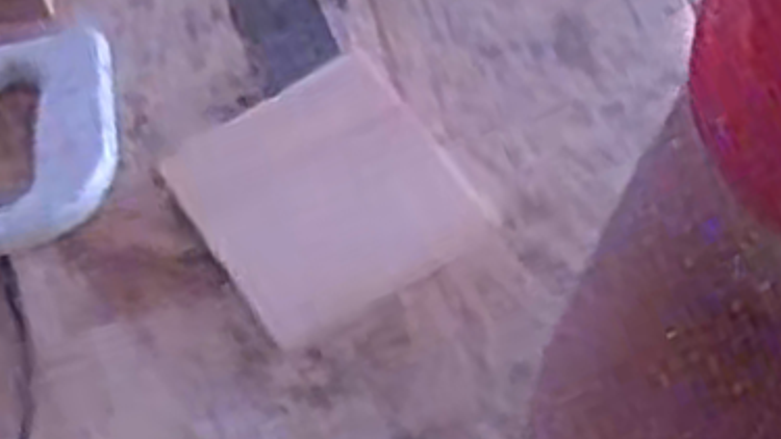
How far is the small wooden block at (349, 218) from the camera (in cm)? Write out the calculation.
Endpoints: (214, 261), (434, 136)
Real size ≈ 11.1 cm
Size in pixels = √((434 − 214)² + (261 − 136)²) = 253 px
Focal length ≈ 1620 px
Distance = focal length × real size / size in pixels = 1620 × 11.1 / 253 = 71.1 cm
